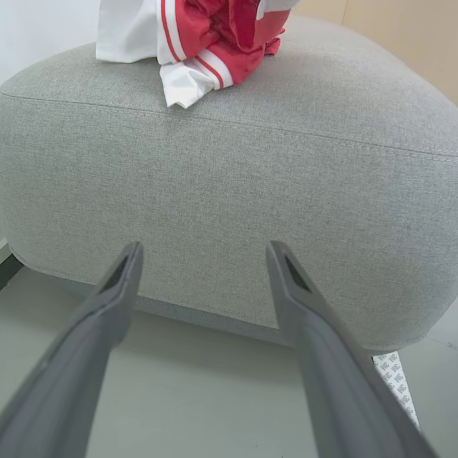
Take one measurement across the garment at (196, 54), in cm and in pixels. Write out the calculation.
Real size: about 19.3 cm
Edge pixels: (96, 54), (273, 54)
Size in pixels = 273 - 96 = 177 px
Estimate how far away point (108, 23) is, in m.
0.32
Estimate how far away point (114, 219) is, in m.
0.32
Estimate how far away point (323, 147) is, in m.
0.26
